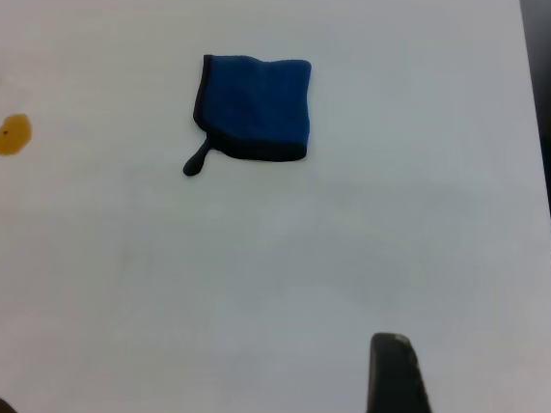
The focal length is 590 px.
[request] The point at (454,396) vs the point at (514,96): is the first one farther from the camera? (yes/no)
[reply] No
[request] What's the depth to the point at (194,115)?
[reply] 23.1 inches
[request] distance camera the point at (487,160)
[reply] 22.1 inches
